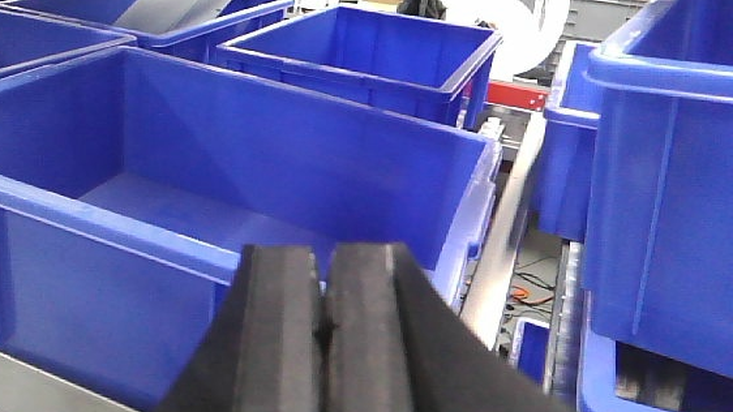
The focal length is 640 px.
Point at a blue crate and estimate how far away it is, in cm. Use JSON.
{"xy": [410, 65], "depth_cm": 120.3}
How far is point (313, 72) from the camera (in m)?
0.83
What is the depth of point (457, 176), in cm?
65.6
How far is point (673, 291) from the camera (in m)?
0.36
